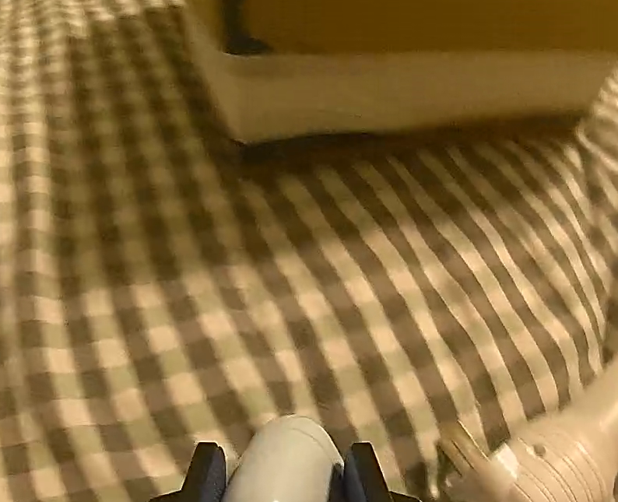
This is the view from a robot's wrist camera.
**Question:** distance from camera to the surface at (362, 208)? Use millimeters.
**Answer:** About 208 millimeters from the camera.

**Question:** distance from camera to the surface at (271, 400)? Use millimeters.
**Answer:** About 148 millimeters from the camera.

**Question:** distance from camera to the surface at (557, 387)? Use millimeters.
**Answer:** About 161 millimeters from the camera.

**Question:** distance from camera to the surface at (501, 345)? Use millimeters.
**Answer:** About 173 millimeters from the camera.

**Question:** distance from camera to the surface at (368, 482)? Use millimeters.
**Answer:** About 93 millimeters from the camera.

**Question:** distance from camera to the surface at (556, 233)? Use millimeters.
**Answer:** About 213 millimeters from the camera.

